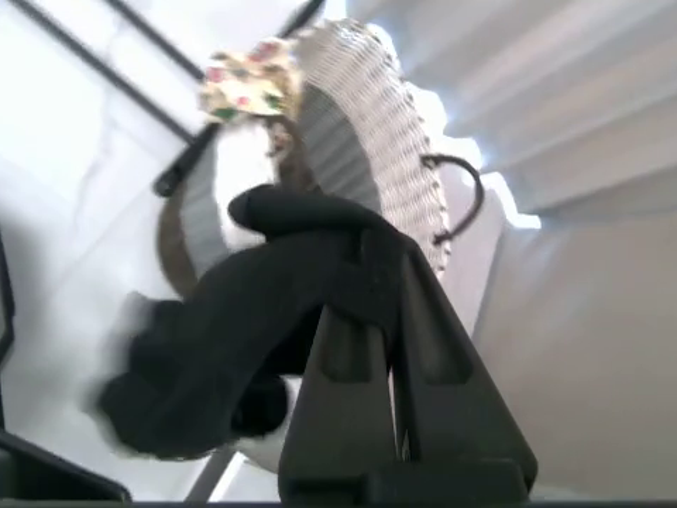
### Distance from camera: which is greater, the surface at (168,86) or the surface at (498,349)?
The surface at (498,349) is deeper.

### Of the two, the surface at (27,48) and the surface at (516,192), which is closest to the camera?
The surface at (27,48) is nearer the lens.

### what is distance of the surface at (554,325) to the camera
Answer in metres.
Estimated at 1.23 metres.

### For this image, determine the depth of the surface at (612,361). Answer in metres.
1.07 metres, roughly.

### How far into the scene is the surface at (641,244), counting from the camera? Answer in metres.
About 1.22 metres from the camera.

### What is the direct line distance between the surface at (641,244) and the surface at (27,48)? Answer in metres.
It comes to 1.48 metres.

### If you stretched a string from the surface at (554,325) straight to the surface at (168,86), how long would it be? Answer in metres.
1.12 metres or so.

